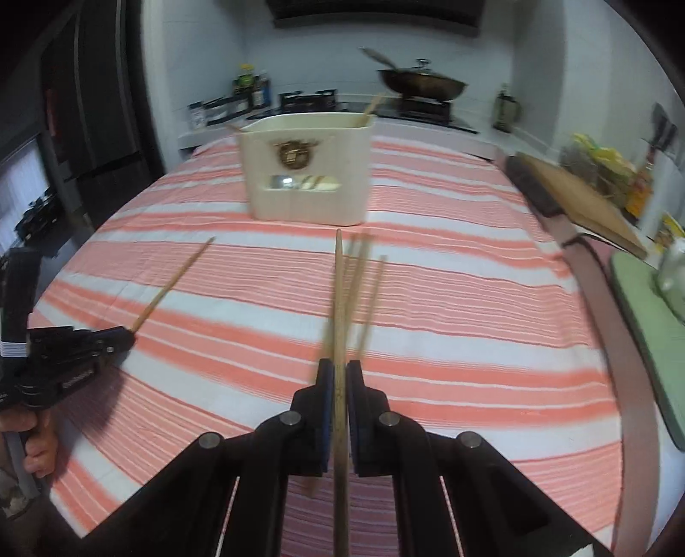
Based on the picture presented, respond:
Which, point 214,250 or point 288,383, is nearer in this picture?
point 288,383

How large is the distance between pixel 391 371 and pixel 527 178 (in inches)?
18.37

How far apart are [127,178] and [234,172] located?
0.78 m

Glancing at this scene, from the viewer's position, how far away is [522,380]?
0.17 metres

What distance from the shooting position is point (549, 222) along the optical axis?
0.30 meters

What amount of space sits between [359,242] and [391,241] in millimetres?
38

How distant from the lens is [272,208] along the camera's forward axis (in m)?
0.32

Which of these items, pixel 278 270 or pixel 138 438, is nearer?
pixel 138 438

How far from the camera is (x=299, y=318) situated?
0.23m

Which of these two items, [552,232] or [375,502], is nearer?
[375,502]

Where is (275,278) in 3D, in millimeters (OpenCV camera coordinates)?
(-63, -18, 257)

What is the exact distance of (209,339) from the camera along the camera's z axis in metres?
0.21

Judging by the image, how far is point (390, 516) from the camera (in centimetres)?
11.7

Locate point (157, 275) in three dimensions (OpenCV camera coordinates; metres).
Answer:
(-0.222, -0.026, 0.268)

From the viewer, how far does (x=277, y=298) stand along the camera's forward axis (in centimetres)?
24.1

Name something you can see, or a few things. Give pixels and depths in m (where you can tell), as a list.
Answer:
- wooden cutting board (577,201)
- cream utensil holder (306,180): 0.280 m
- green mat (642,309)
- wok (422,84): 0.589 m
- wooden chopstick (171,287): 0.254 m

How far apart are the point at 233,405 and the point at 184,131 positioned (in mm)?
997

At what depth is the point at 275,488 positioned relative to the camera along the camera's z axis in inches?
1.89
